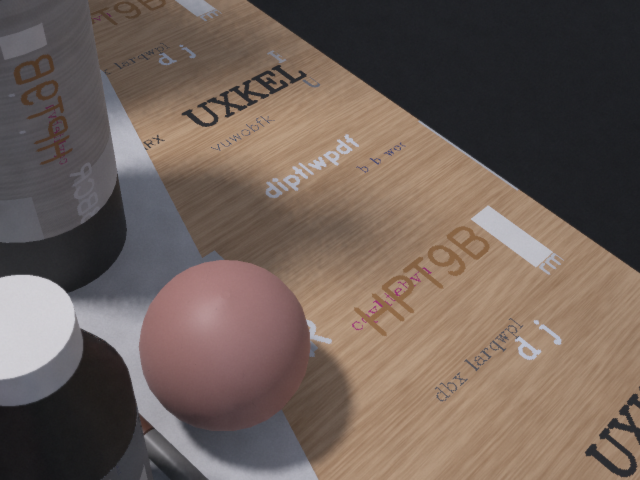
**Question:** Compute the norm of the vector from the ball seen at [224, 345] to the point at [86, 405]. I need it in millimetres. No need to be exact. Write numbers in words.
**Answer:** seventy millimetres

**Question:** Who's closer to the camera, the point at [149, 349] or the point at [506, 316]?
**Answer:** the point at [149, 349]

**Question:** distance between the point at [325, 219] and the point at [158, 459] (millimetres)? No need to be exact. Write numbers in words.
**Answer:** one hundred fifty-five millimetres

**Question:** the point at [243, 321] vs the point at [86, 405], which is further away
**Answer:** the point at [243, 321]

**Question:** Figure out whether the point at [136, 213] or the ball seen at [224, 345] is nearer the camera.
**Answer:** the ball seen at [224, 345]

